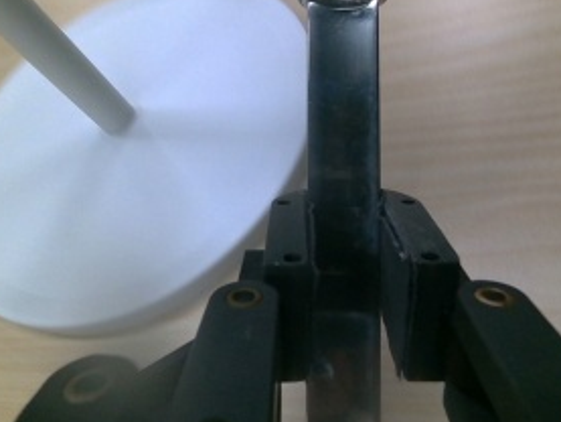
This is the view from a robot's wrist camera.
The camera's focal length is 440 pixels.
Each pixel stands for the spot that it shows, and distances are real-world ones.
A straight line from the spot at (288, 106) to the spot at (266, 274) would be 4.9 inches long.
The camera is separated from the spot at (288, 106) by 7.4 inches.
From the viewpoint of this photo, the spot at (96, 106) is 8.0 inches away.
